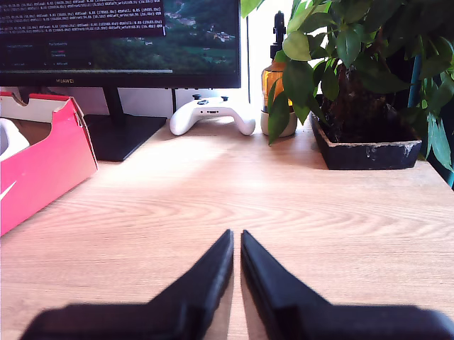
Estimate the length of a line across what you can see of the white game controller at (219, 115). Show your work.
Real size ~ 14.5 cm
Endpoints: (173, 115), (252, 115)
Size in pixels = 252 - 173 = 79 px
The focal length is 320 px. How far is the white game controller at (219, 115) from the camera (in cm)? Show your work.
Depth = focal length * real size / size in pixels = 320 * 14.5 / 79 = 58.7 cm
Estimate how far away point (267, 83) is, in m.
0.521
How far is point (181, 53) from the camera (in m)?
0.439
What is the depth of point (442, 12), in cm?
34.0
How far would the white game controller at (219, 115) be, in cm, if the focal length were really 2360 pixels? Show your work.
Depth = focal length * real size / size in pixels = 2360 * 14.5 / 79 = 433.2 cm
